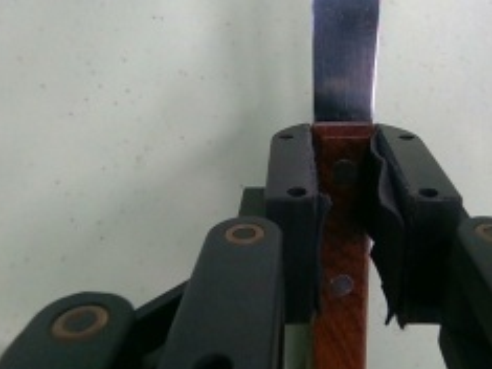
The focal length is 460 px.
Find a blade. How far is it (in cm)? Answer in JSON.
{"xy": [348, 97], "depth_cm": 9.9}
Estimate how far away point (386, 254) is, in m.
0.087
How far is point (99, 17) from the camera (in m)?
0.102
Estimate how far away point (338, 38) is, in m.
0.094
